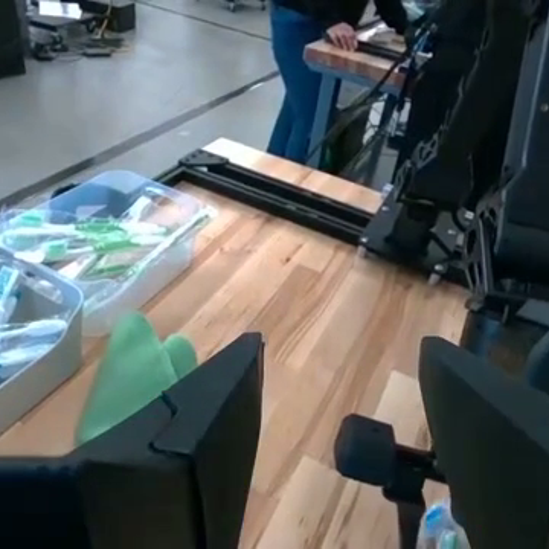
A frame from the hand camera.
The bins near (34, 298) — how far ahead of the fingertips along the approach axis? 33.0 centimeters
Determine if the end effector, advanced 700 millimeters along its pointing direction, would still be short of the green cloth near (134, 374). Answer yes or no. no
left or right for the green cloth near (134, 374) left
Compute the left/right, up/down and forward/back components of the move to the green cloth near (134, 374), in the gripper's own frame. left: 16.0 centimeters; down: 18.4 centimeters; forward: 30.2 centimeters
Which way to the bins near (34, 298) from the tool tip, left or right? left
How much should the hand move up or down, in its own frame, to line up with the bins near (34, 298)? down: 12.0 centimeters
